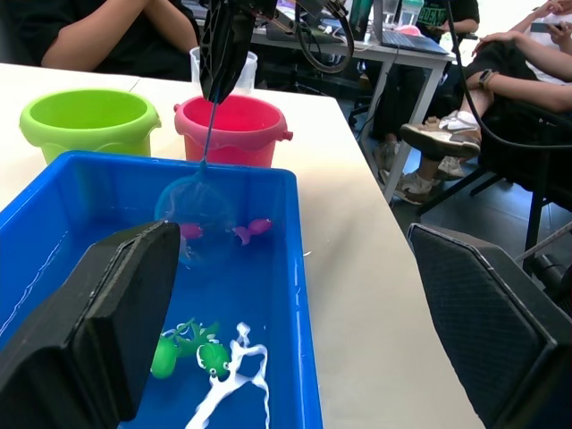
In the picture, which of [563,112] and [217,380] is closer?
[217,380]

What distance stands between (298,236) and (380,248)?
0.533ft

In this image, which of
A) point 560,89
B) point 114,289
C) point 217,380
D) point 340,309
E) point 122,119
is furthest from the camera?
point 560,89

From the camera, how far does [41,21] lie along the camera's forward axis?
0.79m

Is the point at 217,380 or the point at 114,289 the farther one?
the point at 217,380

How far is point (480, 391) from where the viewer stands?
7.0 centimetres

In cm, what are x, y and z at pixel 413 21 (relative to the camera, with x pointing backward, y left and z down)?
(-132.8, -50.3, -73.8)

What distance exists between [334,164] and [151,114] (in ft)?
0.86

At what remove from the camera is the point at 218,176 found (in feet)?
0.96

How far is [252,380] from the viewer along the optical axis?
0.21 meters

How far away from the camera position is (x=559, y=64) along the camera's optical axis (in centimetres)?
105.5

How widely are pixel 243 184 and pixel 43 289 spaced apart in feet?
0.56

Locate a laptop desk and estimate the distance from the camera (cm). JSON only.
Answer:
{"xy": [420, 55], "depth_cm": 110.4}

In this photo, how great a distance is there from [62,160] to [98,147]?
0.03 m

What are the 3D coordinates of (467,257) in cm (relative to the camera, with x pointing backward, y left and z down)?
(-7.3, -3.9, 0.9)

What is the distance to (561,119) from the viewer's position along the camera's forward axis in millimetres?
1003

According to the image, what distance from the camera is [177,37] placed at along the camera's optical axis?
3.135ft

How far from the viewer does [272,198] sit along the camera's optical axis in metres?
0.30
